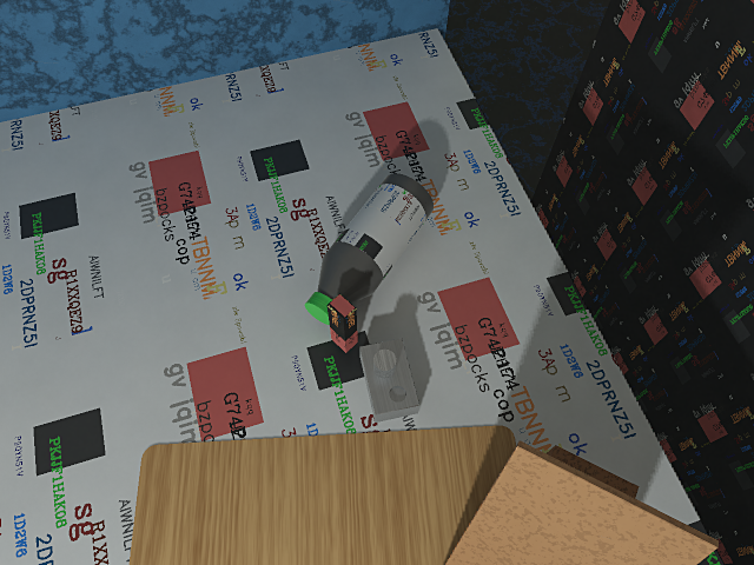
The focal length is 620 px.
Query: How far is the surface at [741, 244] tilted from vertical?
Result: Roughly 0 deg.
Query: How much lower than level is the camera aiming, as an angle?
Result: Roughly 62 deg.
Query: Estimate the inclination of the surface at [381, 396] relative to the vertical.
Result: Roughly 90 deg.
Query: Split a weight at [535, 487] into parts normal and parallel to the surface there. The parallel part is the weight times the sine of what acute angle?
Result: Roughly 69 deg.
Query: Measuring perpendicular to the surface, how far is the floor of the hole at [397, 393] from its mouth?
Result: Roughly 0.005 m.
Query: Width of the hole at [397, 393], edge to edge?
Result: Roughly 0.014 m.
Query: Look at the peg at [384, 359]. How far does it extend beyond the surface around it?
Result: Roughly 0.019 m.
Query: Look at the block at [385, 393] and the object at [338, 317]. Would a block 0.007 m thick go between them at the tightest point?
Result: Yes.
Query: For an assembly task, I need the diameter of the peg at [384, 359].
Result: Roughly 0.019 m.
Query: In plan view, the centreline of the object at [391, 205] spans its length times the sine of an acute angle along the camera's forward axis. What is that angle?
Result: Roughly 57 deg.
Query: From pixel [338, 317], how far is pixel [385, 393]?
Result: Roughly 0.078 m.
